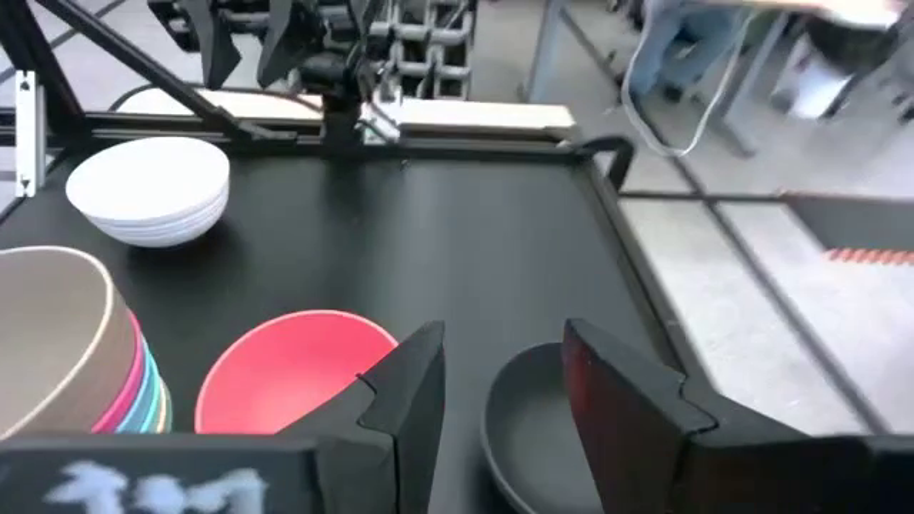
Looking at the gripper, you'd find the red plastic bowl at (296, 359) off to the left in this shot.
direction to move the red plastic bowl at (296, 359) to reach the taupe bowl at (67, 344), left or right: left
